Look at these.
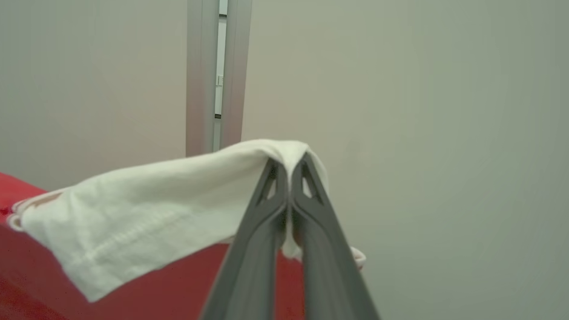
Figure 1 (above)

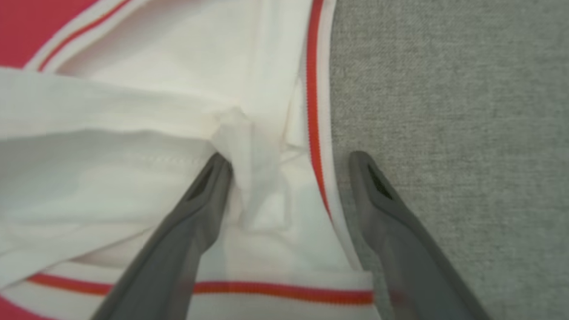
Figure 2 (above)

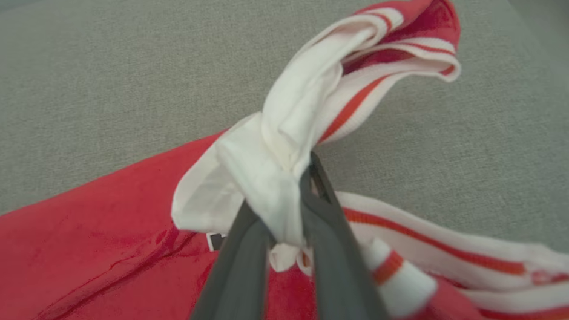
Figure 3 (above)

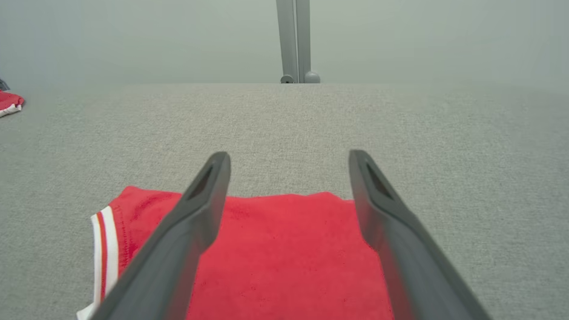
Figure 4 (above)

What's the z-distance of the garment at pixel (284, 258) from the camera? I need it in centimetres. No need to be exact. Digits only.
22
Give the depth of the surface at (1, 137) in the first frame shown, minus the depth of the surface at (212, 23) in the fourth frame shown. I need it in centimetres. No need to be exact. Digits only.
-26
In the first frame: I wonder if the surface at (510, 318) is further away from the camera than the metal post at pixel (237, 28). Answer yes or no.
Yes.
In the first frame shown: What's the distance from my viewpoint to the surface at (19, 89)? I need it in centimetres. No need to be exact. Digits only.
35
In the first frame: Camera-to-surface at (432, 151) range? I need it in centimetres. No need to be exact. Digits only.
40
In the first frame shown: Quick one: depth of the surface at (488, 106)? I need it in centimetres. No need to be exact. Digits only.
38
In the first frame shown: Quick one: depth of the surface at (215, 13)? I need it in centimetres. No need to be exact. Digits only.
34
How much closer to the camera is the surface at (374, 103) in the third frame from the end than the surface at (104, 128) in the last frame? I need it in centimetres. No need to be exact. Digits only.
29
